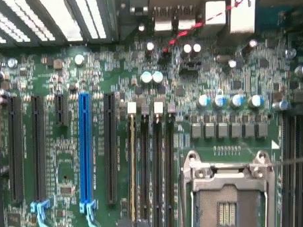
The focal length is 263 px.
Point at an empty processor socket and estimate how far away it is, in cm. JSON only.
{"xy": [228, 209], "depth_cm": 21.4}
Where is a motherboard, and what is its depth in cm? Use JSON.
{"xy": [68, 82], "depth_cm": 22.3}
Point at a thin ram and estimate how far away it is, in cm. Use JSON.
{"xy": [133, 169], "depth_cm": 21.6}
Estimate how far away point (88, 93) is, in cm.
21.2
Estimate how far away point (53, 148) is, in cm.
22.6
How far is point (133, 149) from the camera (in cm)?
21.6
